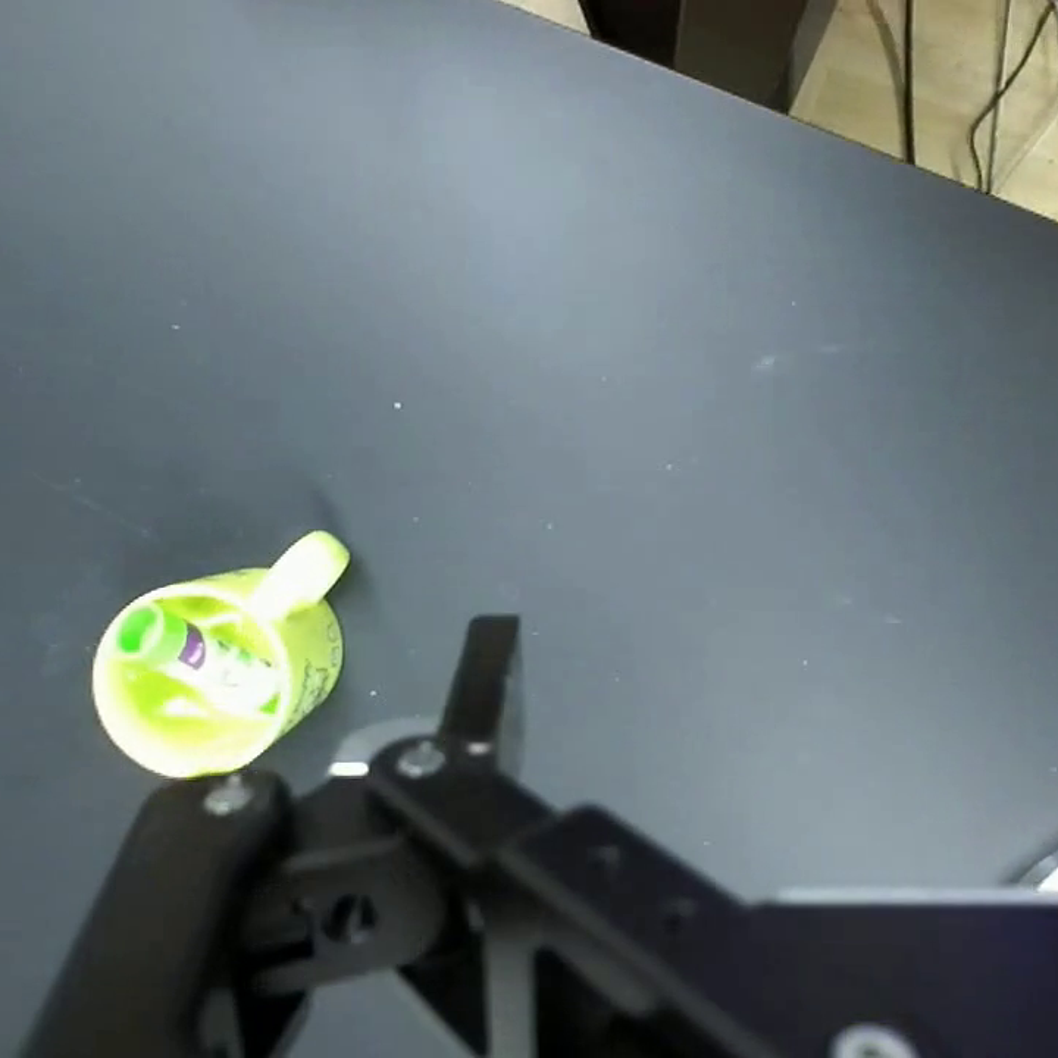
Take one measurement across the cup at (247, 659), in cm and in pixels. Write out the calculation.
Actual size ≈ 11.7 cm
Endpoints: (99, 714), (338, 627)
Size in the image = √((338 - 99)² + (714 - 627)²) = 254 px
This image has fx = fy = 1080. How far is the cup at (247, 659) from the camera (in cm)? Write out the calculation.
Distance = focal length · actual size / size in the image = 1080 · 11.7 / 254 = 49.7 cm
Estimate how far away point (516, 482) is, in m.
0.56
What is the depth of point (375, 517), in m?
0.57
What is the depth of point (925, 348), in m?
0.56
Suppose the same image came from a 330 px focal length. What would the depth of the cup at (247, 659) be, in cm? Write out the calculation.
Distance = focal length · actual size / size in the image = 330 · 11.7 / 254 = 15.2 cm
